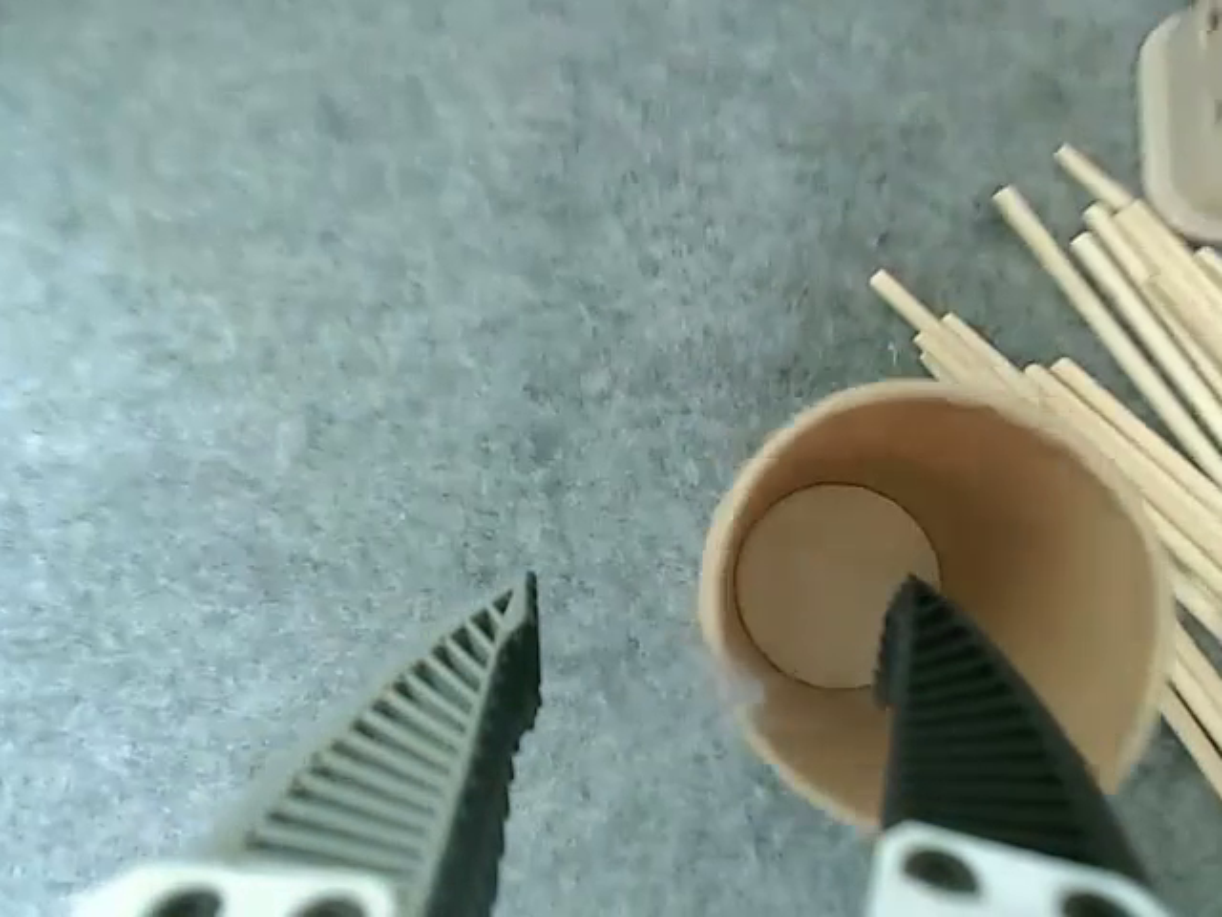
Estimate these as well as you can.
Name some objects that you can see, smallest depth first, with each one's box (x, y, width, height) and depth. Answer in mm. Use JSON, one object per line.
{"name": "wooden stick", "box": [1161, 690, 61, 109], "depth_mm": 234}
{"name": "wooden stick", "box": [1172, 569, 50, 73], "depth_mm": 236}
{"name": "wooden stick", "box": [1050, 357, 172, 161], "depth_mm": 244}
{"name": "wooden stick", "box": [941, 313, 84, 82], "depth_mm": 246}
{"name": "wooden stick", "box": [1195, 246, 27, 42], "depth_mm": 247}
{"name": "wooden stick", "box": [1071, 233, 151, 208], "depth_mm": 248}
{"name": "wooden stick", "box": [869, 269, 76, 67], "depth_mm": 252}
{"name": "wooden stick", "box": [1054, 143, 80, 67], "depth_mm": 255}
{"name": "beige plastic object", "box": [1138, 0, 84, 241], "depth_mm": 257}

